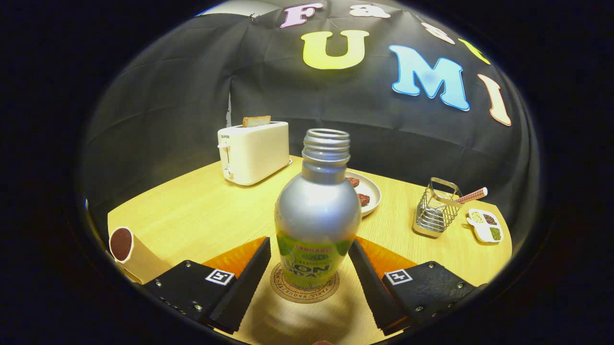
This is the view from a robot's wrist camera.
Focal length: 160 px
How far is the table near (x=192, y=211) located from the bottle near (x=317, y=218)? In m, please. 0.365 m
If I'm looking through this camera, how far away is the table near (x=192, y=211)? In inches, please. 11.6 in
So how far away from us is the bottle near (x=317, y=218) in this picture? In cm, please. 8.4 cm
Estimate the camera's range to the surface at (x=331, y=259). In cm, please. 9.9 cm
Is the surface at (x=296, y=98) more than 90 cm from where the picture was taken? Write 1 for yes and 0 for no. 0
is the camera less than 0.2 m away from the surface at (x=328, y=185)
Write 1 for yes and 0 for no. 1
